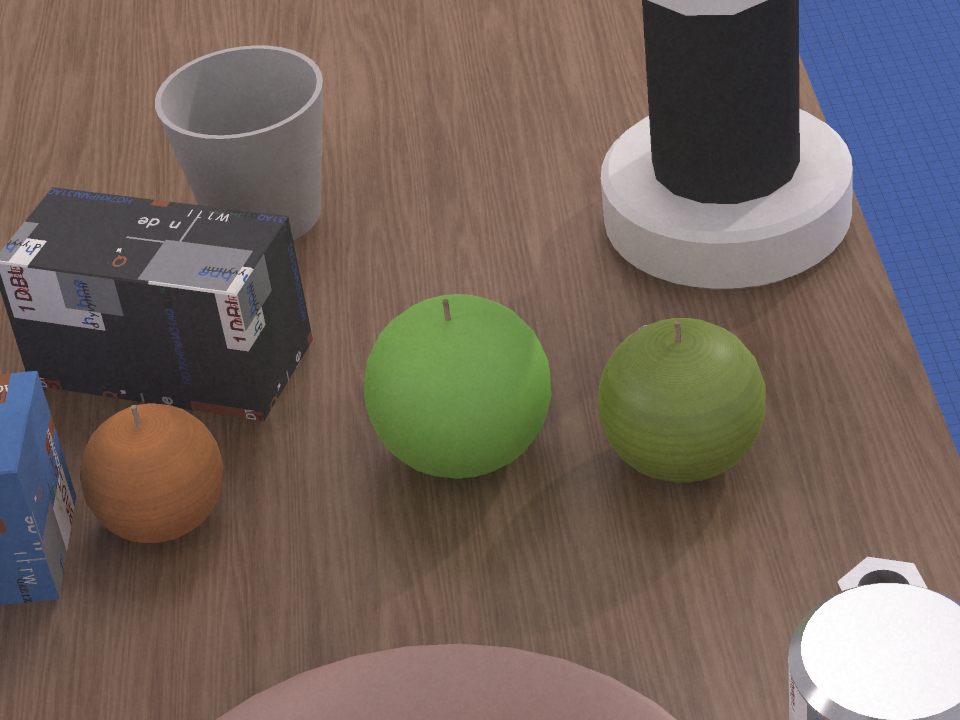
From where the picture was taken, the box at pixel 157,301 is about 94.6 centimeters away.
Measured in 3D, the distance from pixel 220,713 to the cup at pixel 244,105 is 37.5 centimeters.
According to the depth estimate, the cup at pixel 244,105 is 109.8 centimeters from the camera.
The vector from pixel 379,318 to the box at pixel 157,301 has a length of 12.5 centimeters.
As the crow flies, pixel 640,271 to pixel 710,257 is 4.6 centimeters.
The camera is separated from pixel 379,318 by 102.6 centimeters.
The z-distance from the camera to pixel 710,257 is 99.9 centimeters.
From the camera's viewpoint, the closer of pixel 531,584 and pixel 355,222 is pixel 531,584.
